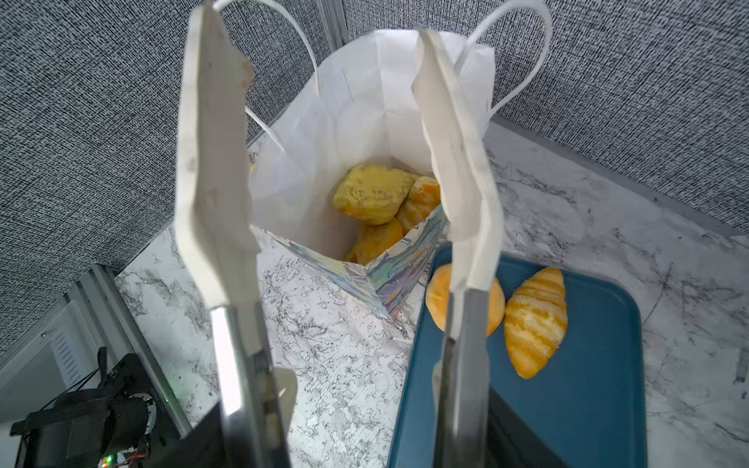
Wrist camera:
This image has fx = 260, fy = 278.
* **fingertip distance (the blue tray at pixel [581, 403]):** 0.385 m
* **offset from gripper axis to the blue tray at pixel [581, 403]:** right 0.270 m; down 0.242 m
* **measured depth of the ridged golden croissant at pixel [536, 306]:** 0.331 m
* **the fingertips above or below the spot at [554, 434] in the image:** above
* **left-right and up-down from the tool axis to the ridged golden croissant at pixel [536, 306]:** right 0.222 m; down 0.148 m
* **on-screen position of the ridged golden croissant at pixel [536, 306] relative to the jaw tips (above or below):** above
